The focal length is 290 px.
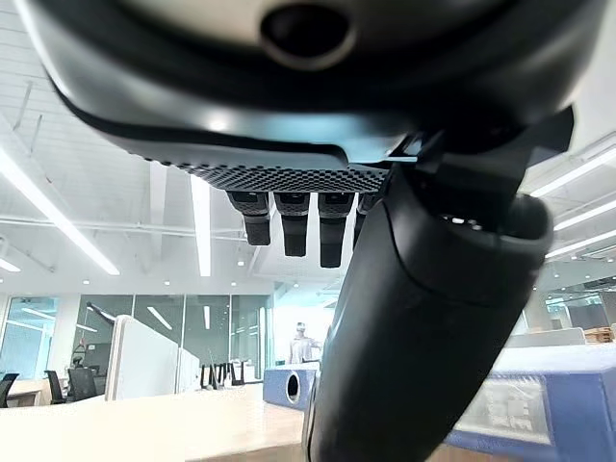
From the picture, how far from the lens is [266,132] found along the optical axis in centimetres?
5.4

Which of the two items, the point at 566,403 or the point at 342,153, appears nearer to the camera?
the point at 342,153

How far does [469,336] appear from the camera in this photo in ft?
0.204

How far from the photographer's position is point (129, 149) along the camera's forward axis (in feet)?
0.218

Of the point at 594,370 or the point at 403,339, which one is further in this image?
the point at 594,370

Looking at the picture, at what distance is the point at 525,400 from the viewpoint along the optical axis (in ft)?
0.402

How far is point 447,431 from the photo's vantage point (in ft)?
0.228

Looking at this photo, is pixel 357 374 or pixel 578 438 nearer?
pixel 357 374

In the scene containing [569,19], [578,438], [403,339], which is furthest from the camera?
[578,438]

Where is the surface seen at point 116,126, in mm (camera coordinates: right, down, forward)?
(-43, -24, 61)

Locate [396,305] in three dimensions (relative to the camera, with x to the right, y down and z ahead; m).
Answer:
(0.016, 0.014, 0.063)

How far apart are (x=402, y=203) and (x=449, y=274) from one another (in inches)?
0.67

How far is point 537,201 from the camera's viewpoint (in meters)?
0.064

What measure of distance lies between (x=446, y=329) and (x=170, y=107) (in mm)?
69

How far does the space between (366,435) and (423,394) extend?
2.1 centimetres

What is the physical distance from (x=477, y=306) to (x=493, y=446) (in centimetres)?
10.8

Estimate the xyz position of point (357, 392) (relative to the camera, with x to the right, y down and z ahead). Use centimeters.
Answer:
(0.9, 3.7, 7.2)

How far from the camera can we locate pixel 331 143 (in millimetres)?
57

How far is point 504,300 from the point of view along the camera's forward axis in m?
0.061

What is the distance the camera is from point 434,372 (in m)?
0.064

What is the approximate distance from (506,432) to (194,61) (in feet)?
0.549

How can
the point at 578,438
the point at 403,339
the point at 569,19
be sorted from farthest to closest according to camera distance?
the point at 578,438 → the point at 403,339 → the point at 569,19

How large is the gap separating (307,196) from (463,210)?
8.3cm
